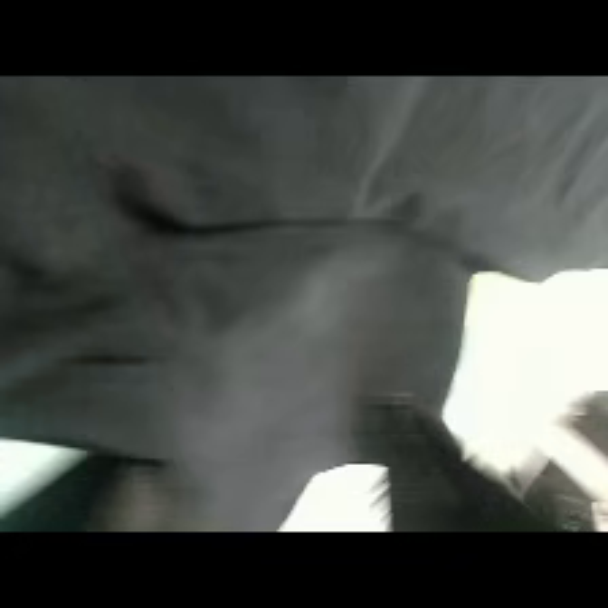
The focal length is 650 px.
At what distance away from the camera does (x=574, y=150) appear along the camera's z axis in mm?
246

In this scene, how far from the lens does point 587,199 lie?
28.1cm

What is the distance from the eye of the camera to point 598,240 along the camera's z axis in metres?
0.313

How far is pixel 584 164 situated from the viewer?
10.19 inches

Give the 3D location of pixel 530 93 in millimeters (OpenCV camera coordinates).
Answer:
(78, -70, 205)

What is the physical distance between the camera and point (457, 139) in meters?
0.196

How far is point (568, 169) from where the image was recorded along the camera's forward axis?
0.254 m

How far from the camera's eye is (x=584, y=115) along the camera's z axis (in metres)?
0.236

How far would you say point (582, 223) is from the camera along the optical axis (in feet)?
0.957

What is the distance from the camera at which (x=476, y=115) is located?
0.637ft
